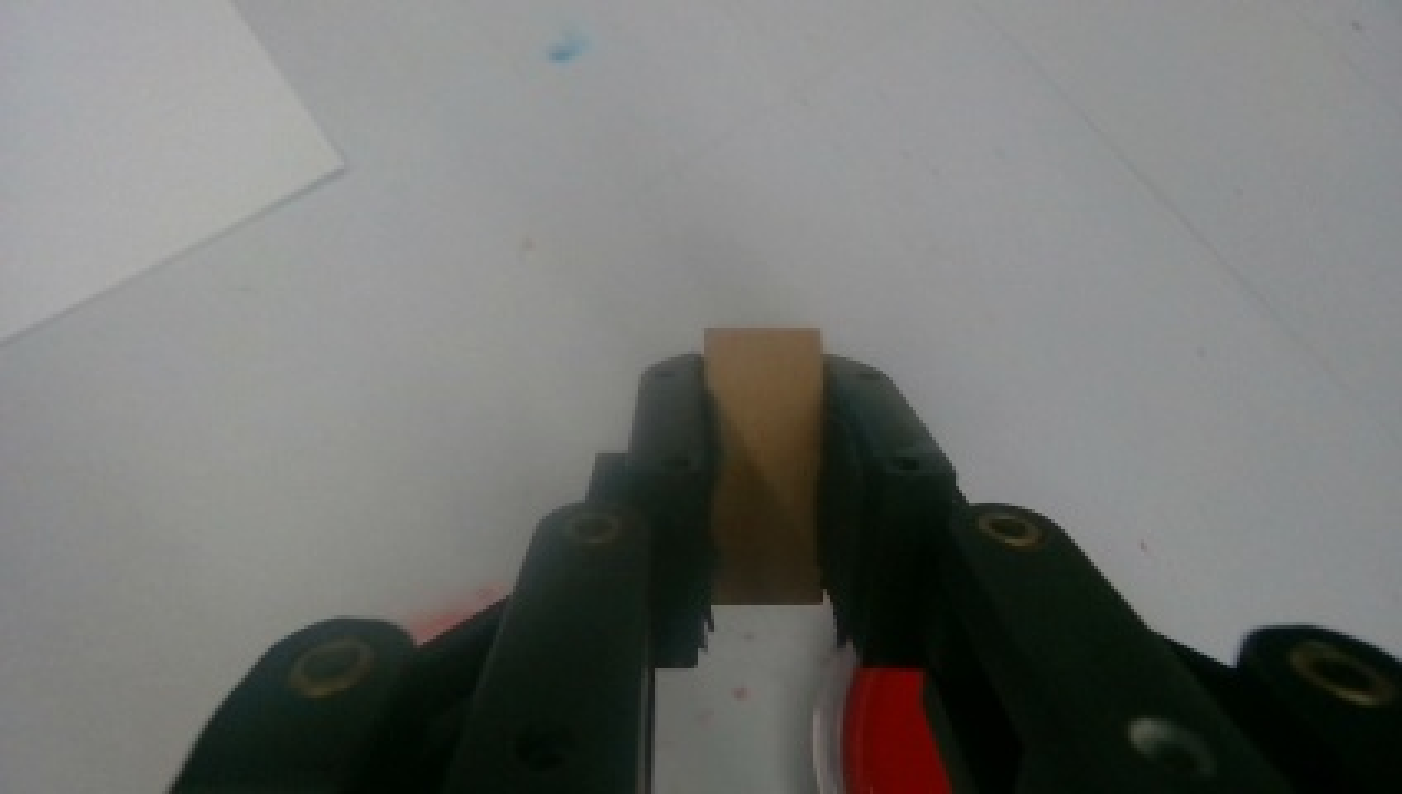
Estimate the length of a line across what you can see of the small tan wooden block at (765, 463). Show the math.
Physical span ≈ 3.8 cm
Edges: (765, 329), (765, 603)
Span in the image = 603 - 329 = 274 px
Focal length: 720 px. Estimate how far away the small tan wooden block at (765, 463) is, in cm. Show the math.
Depth = focal length · physical span / span in the image = 720 · 3.8 / 274 = 10.0 cm
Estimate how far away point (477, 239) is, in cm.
17.8
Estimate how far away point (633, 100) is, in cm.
19.6
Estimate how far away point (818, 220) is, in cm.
19.6
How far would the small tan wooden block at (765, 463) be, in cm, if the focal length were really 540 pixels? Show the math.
Depth = focal length · physical span / span in the image = 540 · 3.8 / 274 = 7.5 cm
